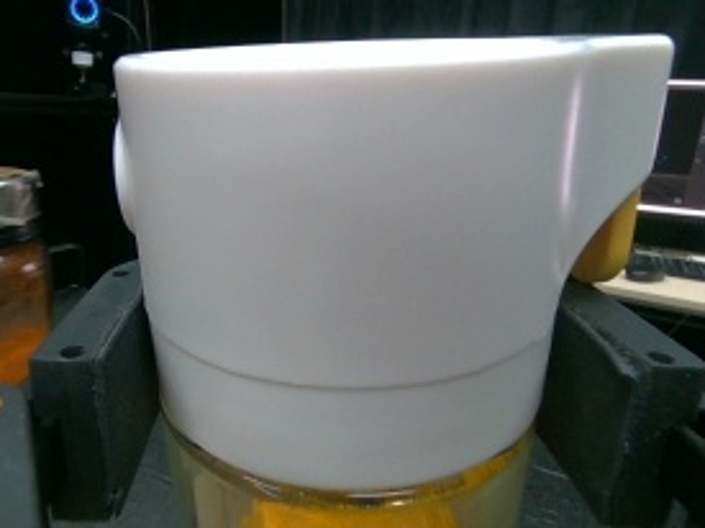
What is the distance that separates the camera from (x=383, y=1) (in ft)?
9.13

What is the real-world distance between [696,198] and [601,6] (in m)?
1.24

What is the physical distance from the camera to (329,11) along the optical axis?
2903 mm

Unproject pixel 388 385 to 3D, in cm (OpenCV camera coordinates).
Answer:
(0.4, 1.4, 6.3)

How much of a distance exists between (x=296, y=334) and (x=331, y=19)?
10.243ft

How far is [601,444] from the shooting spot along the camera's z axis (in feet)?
0.25

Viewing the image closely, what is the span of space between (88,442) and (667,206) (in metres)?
1.77

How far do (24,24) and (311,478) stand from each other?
46.94 inches

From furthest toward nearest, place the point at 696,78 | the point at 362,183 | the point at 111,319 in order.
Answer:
the point at 696,78 > the point at 111,319 > the point at 362,183

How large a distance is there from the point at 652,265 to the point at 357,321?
155.0cm

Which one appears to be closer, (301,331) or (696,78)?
(301,331)

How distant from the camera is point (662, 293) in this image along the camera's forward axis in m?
1.27

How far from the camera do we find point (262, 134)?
0.05 metres

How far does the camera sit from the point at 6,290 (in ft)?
0.52

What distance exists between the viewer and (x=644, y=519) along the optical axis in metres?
0.07

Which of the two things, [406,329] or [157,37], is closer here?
[406,329]

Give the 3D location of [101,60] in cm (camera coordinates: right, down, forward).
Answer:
(-52.9, -43.1, 111.6)

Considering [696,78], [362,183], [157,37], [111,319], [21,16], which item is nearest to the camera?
[362,183]

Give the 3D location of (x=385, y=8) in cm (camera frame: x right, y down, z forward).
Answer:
(16.2, -127.2, 278.7)

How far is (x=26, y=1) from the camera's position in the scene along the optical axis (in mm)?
967

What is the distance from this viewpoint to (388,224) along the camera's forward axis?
5.6 centimetres

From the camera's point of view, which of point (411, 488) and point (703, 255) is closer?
point (411, 488)
